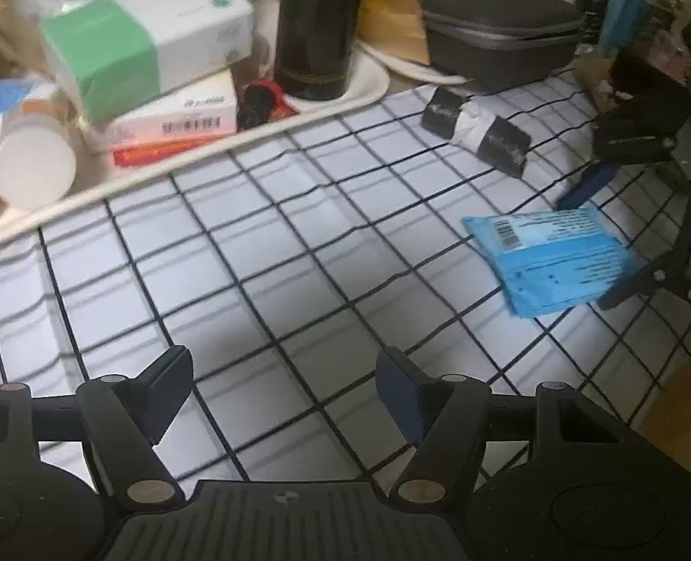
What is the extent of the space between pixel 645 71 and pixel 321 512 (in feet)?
1.978

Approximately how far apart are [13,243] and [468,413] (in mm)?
267

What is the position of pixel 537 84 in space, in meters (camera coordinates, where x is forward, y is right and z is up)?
(0.445, 0.222, 0.212)

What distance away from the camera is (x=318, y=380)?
0.218 m

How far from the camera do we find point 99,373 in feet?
0.644

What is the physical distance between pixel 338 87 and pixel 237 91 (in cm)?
9.1

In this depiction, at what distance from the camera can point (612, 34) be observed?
0.513 metres

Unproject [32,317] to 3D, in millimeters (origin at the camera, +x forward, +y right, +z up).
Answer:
(203, -165, -23)

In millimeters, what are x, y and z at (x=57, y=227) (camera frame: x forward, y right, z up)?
(238, -175, 31)

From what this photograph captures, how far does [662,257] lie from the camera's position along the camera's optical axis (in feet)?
0.793

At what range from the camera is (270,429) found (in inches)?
7.87

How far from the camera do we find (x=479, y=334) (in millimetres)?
249

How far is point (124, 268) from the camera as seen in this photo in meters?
0.233

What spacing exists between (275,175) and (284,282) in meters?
0.085

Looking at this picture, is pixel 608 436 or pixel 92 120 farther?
pixel 92 120

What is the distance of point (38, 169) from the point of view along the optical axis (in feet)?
0.699

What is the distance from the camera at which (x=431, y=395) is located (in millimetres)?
106

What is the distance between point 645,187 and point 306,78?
0.338 meters

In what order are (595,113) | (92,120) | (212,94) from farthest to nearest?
(595,113) → (212,94) → (92,120)

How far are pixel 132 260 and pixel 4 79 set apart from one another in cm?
19.9

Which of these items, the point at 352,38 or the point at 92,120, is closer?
the point at 92,120

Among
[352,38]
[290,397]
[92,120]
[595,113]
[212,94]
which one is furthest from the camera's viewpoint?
[595,113]

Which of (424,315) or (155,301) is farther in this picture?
(424,315)
